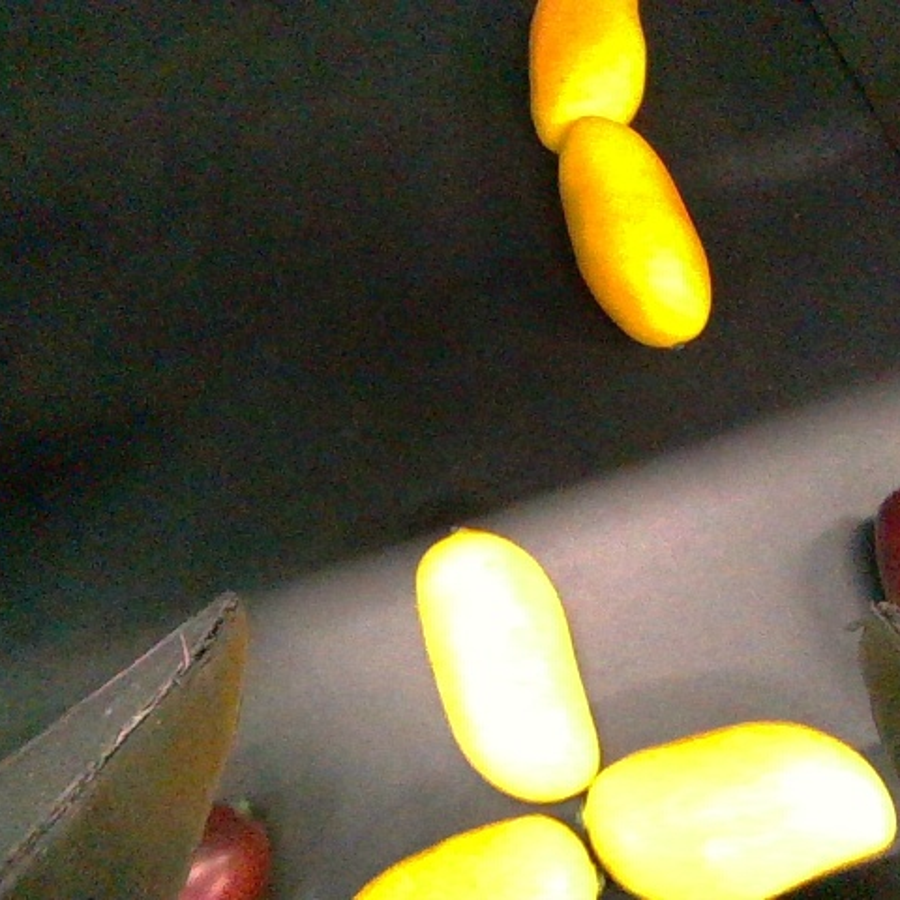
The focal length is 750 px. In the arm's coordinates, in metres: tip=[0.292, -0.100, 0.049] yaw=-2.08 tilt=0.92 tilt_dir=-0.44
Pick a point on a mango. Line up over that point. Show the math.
Mango: pixel (505, 660)
Spot straight below the gripper: (558, 722)
Offset right in the picture ≈ -0.019 m
Offset up in the picture ≈ 0.022 m
Picture right, in the arm's axes = (cos(yaw), sin(yaw)) = (cos(-2.08), sin(-2.08)) = (-0.487, -0.873)
Picture up, in the arm's axes = (-sin(yaw), cos(yaw)) = (0.873, -0.487)
Move = offset right · picture right + offset up · picture up = -0.019 · (-0.487, -0.873) + 0.022 · (0.873, -0.487) = (0.028, 0.006) m
New position = tip + move = (0.292, -0.100) + (0.028, 0.006) = (0.320, -0.094) m
Distance to move = √(0.028² + 0.006²) = 0.029 m
Lined up before moving (within 0.02 m)? 0.029 ≥ 0.02, so no
